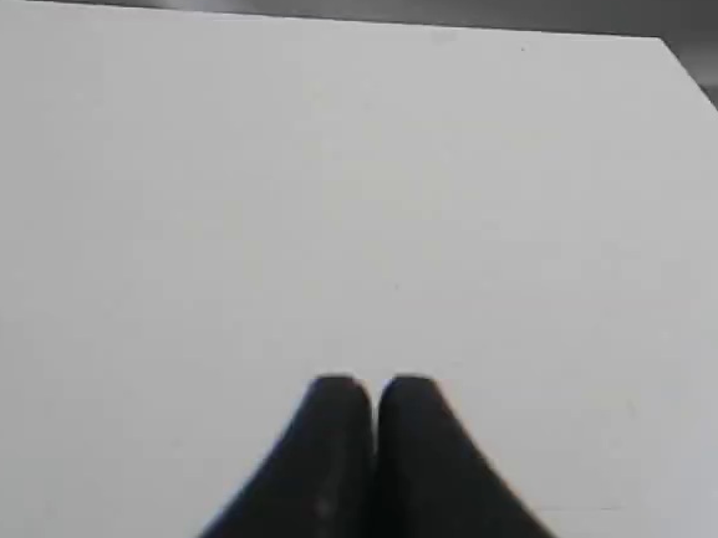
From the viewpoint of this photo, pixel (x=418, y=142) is 57.1 centimetres away.
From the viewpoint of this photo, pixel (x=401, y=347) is 43.0 centimetres away.
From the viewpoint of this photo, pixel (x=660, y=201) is 55.6 centimetres away.
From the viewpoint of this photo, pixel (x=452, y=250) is 49.2 centimetres away.
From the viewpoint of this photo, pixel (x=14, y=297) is 42.0 centimetres away.
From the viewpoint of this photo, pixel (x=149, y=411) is 38.1 centimetres away.
